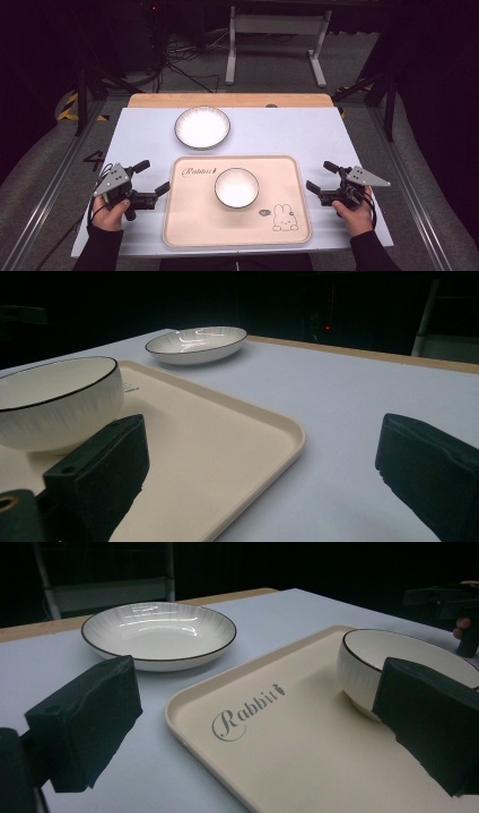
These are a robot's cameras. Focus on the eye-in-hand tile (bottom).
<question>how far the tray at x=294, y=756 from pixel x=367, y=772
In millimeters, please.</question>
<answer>56 mm</answer>
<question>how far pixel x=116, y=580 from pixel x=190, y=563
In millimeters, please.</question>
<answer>656 mm</answer>
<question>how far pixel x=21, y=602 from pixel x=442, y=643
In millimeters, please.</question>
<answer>1824 mm</answer>
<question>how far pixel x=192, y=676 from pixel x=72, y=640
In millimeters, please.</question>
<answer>174 mm</answer>
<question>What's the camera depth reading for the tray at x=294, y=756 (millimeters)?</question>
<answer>191 mm</answer>
